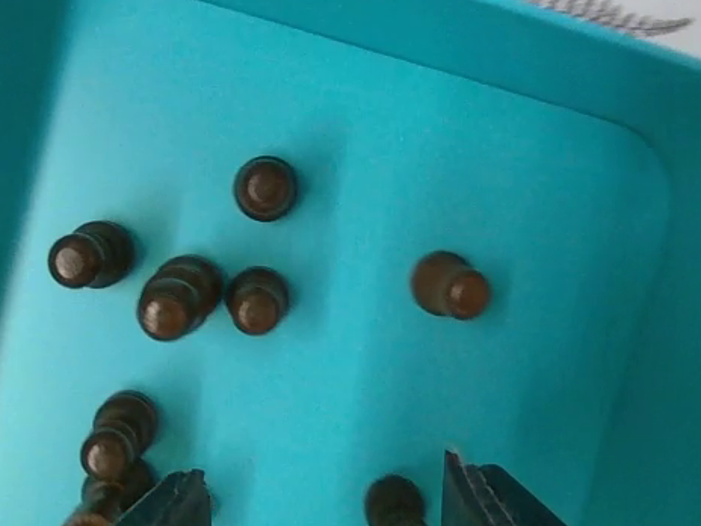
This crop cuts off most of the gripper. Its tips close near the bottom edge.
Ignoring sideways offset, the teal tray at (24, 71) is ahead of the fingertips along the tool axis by 0.084 m.
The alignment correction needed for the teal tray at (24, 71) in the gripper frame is 0.076 m to the left and 0.050 m up.
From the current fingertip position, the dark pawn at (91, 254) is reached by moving 0.052 m to the left, 0.018 m up and 0.048 m forward.
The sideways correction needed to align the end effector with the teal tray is 0.076 m to the left.
